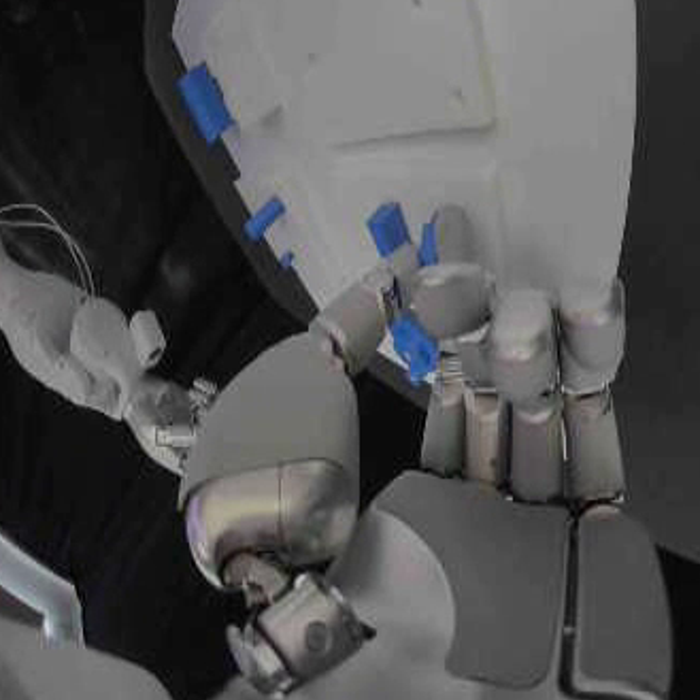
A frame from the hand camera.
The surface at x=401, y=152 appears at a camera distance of 5.0in.
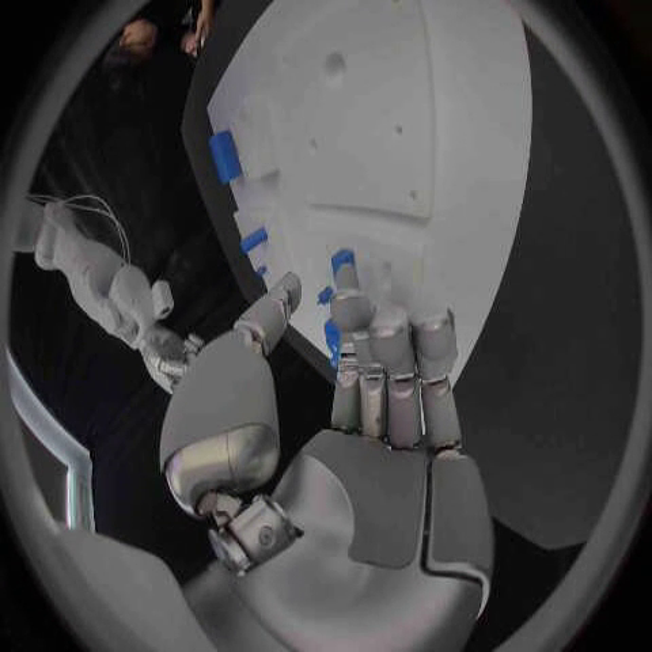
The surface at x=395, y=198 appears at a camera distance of 3.9in.
